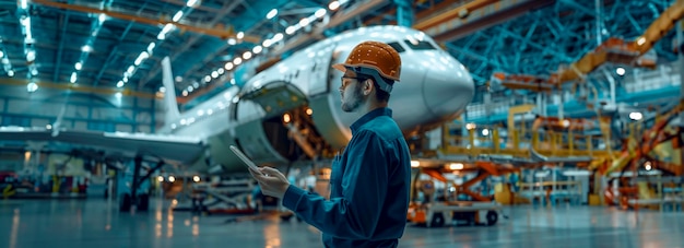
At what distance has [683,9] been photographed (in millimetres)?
14789

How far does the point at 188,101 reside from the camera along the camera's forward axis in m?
26.0

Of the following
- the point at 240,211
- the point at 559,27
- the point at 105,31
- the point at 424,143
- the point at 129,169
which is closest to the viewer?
the point at 105,31

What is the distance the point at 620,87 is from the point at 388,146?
30711 mm

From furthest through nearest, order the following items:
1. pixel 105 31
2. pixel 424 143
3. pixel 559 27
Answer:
pixel 559 27, pixel 424 143, pixel 105 31

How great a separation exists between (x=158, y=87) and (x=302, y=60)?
9.43 feet

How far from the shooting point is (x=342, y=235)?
194 cm

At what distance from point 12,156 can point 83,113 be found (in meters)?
2.46

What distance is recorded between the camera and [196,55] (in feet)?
73.4

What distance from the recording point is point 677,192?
69.8ft

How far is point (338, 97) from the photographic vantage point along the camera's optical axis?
9.41 m

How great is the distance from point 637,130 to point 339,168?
19.0 meters

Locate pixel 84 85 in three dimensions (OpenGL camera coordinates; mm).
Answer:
(-3129, 465, -6512)

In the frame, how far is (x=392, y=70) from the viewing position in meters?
2.24

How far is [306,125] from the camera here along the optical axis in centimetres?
1121

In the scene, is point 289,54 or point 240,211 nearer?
point 240,211

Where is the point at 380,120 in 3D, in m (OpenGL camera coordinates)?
(0.16, 0.01, -2.17)

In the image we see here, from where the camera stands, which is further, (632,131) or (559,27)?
(559,27)

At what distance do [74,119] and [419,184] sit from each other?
24.1ft

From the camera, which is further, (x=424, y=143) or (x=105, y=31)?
(x=424, y=143)

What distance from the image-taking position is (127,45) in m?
7.20

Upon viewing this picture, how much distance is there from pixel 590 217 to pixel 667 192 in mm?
11089

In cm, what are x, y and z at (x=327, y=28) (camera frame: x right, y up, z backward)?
(-64, 411, -2312)
